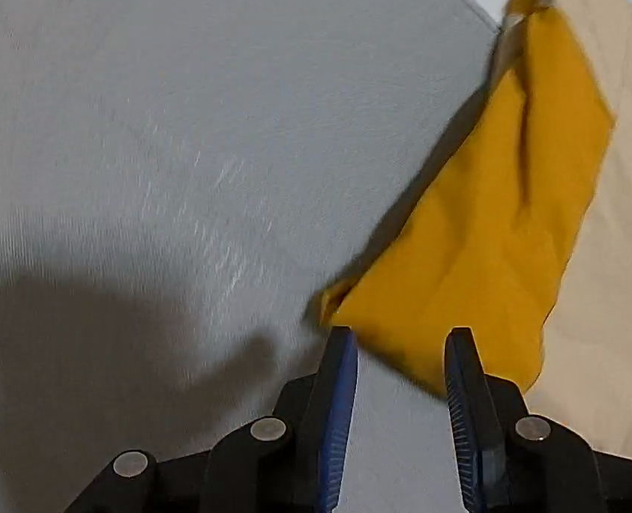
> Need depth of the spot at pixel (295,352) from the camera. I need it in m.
0.185
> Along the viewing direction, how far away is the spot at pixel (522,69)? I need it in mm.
208
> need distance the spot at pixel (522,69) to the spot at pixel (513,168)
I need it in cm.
6.0
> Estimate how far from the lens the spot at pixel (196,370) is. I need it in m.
0.169
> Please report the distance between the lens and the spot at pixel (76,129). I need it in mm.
156
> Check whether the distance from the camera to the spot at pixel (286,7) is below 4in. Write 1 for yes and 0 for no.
0
